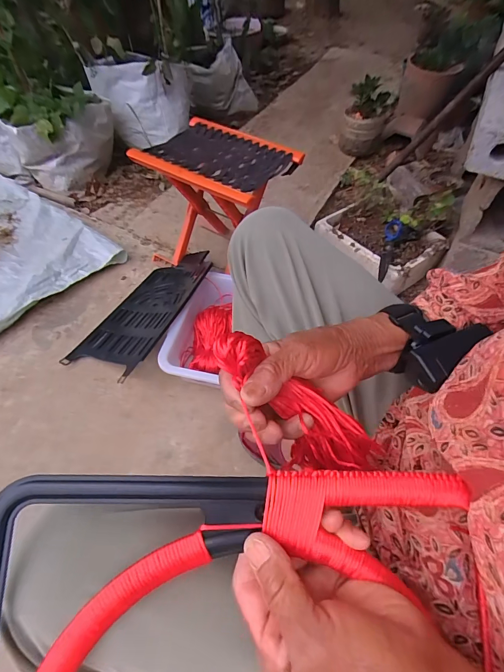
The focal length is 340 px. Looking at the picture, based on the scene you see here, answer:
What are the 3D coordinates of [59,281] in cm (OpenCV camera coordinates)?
(-52.7, -15.1, 93.1)

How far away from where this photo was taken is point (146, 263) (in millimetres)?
1045

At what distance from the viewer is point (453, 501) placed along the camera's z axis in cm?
23.4

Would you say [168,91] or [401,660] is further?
[168,91]

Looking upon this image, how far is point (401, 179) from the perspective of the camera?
116.8 cm

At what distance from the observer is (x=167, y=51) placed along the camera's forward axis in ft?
4.304

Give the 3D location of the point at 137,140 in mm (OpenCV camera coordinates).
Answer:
(-465, -796, 1382)

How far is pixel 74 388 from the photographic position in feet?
2.503

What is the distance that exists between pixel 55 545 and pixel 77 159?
4.410ft

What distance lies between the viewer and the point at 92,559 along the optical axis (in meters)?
0.210

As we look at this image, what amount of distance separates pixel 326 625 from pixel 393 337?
213mm

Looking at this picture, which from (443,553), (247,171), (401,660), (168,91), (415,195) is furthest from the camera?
(168,91)

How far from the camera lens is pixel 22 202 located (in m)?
1.201

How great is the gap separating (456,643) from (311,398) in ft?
0.605

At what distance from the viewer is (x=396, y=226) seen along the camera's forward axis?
1012 mm

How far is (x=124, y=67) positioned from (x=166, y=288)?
3.049 feet

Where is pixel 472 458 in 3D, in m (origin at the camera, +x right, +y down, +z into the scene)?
(0.141, 0.079, 0.218)

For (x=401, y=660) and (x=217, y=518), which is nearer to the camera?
(x=401, y=660)

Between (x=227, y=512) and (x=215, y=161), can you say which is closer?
(x=227, y=512)

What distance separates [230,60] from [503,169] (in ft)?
4.543

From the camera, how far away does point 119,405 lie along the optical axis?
749 mm

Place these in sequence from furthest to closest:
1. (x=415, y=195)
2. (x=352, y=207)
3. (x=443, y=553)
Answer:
(x=415, y=195)
(x=352, y=207)
(x=443, y=553)

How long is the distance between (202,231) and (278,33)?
6.436ft
